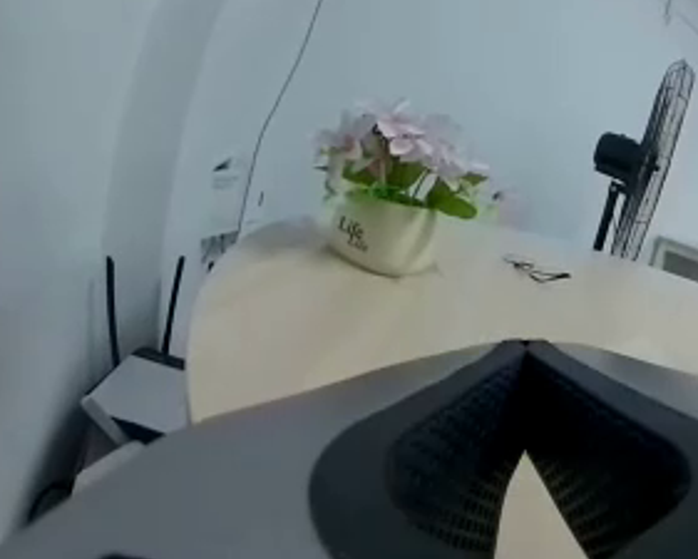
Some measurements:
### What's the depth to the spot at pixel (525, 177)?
143.4 cm

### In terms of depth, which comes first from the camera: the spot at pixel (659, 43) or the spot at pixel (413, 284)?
the spot at pixel (413, 284)

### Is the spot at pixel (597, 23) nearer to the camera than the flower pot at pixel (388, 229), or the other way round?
the flower pot at pixel (388, 229)

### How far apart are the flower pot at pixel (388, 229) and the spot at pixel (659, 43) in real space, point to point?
201.8 cm

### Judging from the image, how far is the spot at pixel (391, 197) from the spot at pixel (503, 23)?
128.9 cm

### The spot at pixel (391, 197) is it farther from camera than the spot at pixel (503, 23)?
nope

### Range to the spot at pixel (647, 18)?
112.3 cm

